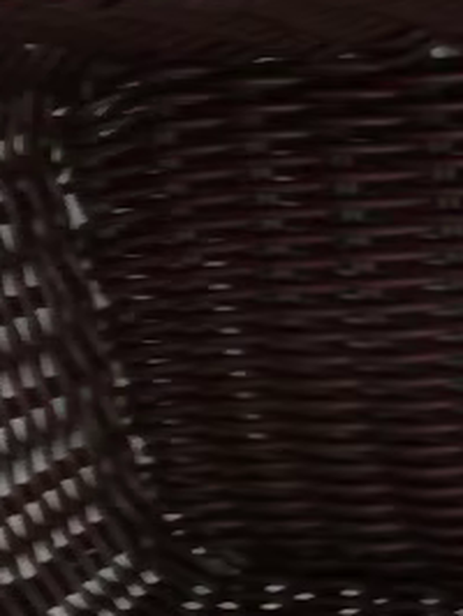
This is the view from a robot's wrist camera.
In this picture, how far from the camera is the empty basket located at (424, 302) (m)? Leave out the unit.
0.328
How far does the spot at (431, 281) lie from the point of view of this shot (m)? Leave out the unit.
0.326
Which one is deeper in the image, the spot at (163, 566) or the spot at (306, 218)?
spot at (163, 566)
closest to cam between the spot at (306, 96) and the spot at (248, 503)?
spot at (306, 96)
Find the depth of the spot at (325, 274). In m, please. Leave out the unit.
0.341
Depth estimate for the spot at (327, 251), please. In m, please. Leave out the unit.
0.338
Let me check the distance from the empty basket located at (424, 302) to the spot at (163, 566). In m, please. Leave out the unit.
0.115
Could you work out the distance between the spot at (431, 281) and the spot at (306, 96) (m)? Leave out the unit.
0.052
